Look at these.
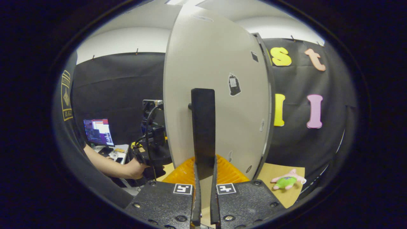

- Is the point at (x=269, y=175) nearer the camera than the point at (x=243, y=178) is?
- No.
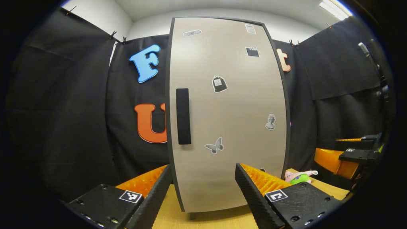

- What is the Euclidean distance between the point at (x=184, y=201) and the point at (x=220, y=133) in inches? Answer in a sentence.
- The distance is about 10.4 inches.
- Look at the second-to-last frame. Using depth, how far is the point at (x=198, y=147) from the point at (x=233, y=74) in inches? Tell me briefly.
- ~5.8 inches
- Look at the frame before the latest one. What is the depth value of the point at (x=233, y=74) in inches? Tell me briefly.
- 6.4 inches.
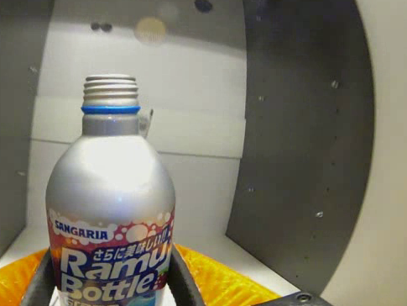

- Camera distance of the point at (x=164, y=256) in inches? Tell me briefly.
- Depth: 4.7 inches.
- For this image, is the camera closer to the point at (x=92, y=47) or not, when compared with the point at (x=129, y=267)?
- No.
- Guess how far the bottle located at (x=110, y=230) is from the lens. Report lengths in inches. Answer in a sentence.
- I'd estimate 3.8 inches.
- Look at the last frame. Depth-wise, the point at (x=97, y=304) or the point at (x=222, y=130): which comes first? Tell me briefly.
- The point at (x=97, y=304).
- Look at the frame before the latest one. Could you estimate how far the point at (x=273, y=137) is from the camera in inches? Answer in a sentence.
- Its depth is about 12.6 inches.
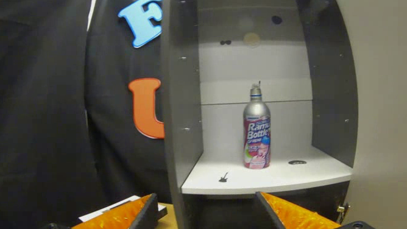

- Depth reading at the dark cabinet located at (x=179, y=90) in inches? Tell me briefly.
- About 14.2 inches from the camera.
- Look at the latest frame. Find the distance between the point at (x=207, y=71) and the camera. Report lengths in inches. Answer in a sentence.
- That's 23.1 inches.
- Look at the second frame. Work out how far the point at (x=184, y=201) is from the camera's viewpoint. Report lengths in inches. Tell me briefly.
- 11.6 inches.
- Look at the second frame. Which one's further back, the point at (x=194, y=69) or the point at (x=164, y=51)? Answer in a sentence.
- The point at (x=164, y=51) sits farther back.
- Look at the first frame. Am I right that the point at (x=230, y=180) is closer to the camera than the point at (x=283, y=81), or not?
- Yes.
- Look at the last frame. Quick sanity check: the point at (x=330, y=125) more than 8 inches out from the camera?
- Yes.
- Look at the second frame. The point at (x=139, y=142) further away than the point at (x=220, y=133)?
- Yes.
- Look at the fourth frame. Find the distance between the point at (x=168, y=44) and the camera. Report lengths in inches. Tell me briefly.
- Somewhere near 11.9 inches.
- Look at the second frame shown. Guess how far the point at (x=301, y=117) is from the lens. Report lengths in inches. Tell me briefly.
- Maybe 28.3 inches.
